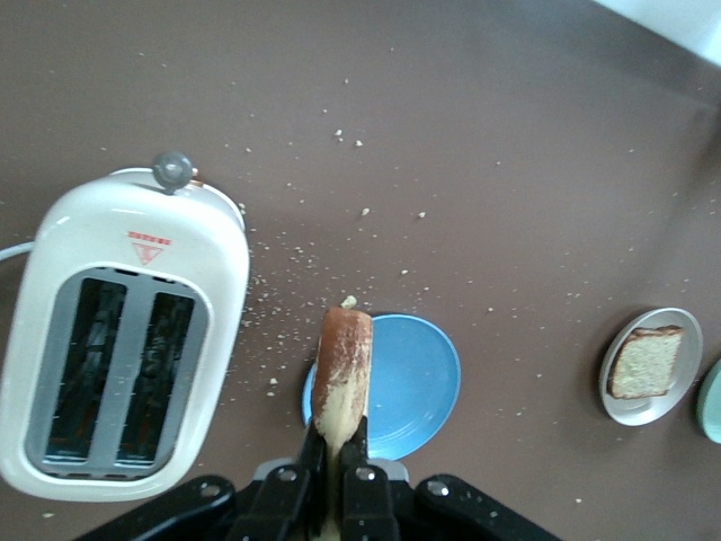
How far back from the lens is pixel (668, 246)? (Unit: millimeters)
About 633mm
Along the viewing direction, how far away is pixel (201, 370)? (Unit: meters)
About 0.295m
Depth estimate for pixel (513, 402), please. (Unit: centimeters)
About 61.7cm
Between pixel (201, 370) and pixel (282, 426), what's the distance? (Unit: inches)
About 9.6in
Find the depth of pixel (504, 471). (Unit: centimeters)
About 64.9cm
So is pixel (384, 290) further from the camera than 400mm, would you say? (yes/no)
Yes
